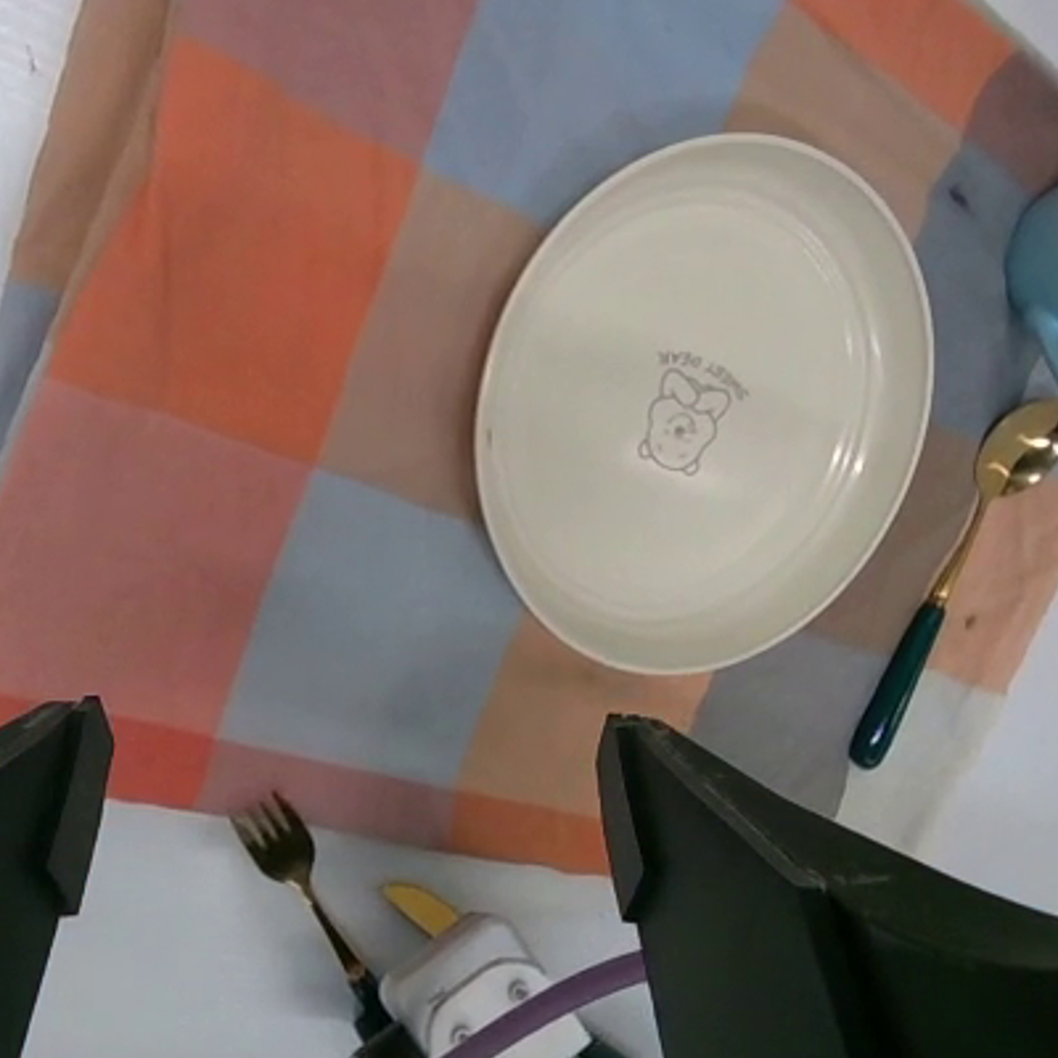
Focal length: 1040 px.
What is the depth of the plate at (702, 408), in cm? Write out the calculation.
Real span ~ 20.3 cm
Edge pixels: (580, 650), (826, 158)
Span in pixels = sqrt((826 - 580)**2 + (650 - 158)**2) = 550 px
Distance = focal length * real span / span in pixels = 1040 * 20.3 / 550 = 38.4 cm
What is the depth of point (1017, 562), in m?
0.485
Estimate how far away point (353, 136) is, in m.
0.324
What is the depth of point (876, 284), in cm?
40.1
